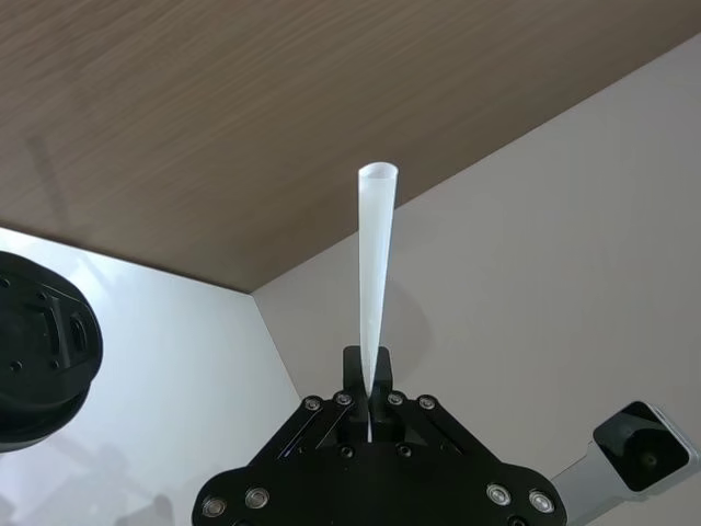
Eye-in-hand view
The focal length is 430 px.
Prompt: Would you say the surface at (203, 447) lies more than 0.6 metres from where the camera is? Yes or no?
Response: No.

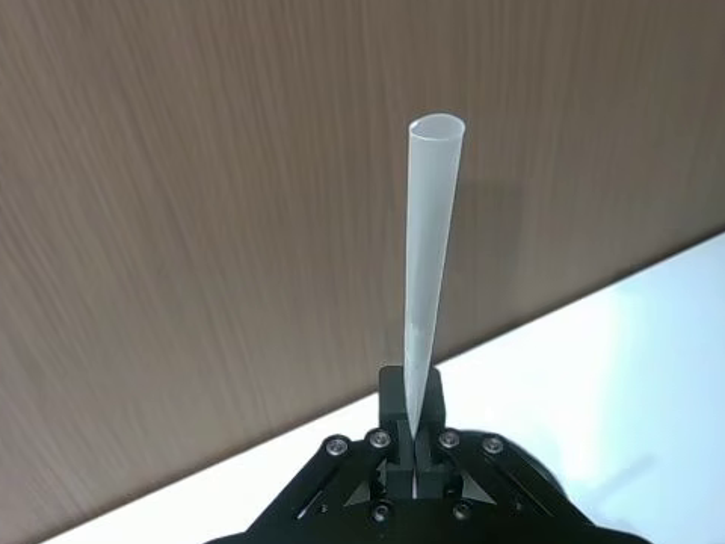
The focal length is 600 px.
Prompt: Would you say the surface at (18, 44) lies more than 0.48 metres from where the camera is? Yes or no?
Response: No.

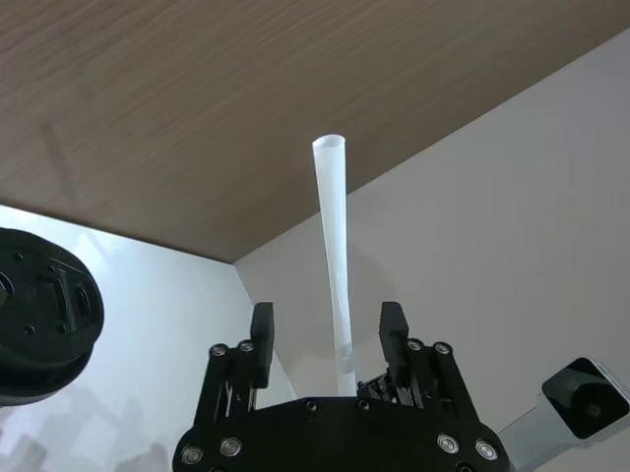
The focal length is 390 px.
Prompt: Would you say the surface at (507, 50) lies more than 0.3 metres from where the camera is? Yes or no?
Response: Yes.

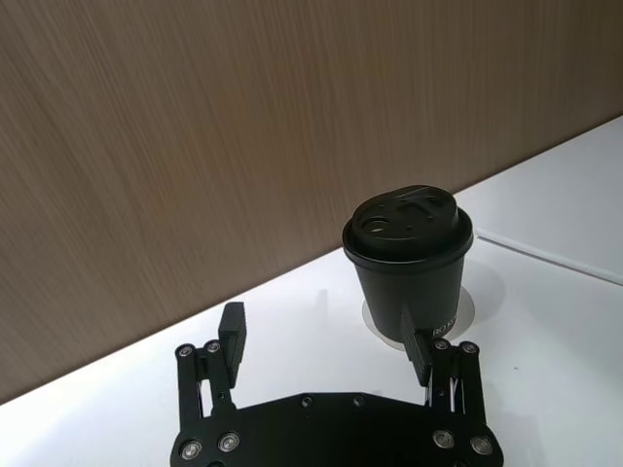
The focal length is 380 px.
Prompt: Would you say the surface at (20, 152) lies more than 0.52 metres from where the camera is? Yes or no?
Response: No.

